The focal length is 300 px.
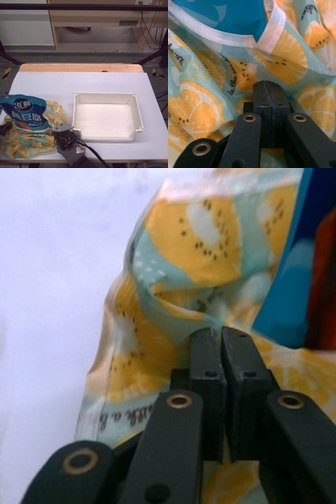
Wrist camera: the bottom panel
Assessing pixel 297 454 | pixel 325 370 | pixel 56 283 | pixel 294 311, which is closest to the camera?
pixel 297 454

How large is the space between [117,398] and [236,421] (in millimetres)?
44

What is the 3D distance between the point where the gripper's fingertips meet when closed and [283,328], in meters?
0.04

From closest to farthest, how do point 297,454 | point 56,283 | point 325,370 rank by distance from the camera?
point 297,454 → point 325,370 → point 56,283

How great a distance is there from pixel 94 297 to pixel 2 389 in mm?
70

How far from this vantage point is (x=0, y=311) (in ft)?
0.59

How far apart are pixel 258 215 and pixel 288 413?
0.340ft

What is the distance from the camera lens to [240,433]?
78mm

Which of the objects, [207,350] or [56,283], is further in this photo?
[56,283]

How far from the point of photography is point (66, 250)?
209 mm

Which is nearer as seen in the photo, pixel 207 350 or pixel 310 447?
pixel 310 447

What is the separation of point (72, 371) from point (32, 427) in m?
0.03

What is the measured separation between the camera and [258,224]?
5.36 inches

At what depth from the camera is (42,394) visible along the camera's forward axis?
152mm

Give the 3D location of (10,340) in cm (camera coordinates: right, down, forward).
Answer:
(-8.5, 0.3, 16.9)

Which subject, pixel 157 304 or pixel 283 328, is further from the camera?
pixel 283 328

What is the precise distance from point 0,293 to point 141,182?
0.14 metres

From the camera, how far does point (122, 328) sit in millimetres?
110

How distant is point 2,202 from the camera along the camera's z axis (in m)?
0.24

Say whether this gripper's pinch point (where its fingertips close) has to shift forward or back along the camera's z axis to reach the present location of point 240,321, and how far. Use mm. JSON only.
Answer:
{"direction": "forward", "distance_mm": 20}

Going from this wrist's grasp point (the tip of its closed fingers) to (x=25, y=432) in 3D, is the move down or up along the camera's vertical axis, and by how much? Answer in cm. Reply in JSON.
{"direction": "down", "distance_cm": 3.6}

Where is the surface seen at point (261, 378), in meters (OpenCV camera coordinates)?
(0.023, 0.011, 0.074)

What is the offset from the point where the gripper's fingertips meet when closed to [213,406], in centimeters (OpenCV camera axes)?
(-0.5, 1.1, -3.5)

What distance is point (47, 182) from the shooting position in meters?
0.25

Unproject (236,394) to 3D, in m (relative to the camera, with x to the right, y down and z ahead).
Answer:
(0.017, 0.015, 0.076)

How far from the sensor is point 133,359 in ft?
0.36

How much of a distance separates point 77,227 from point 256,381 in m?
0.19
